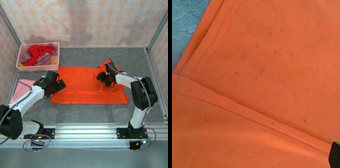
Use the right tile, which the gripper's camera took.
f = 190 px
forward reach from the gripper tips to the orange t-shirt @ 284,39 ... 11.6 centimeters.
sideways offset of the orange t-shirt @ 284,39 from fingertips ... Right: 4.6 centimeters.
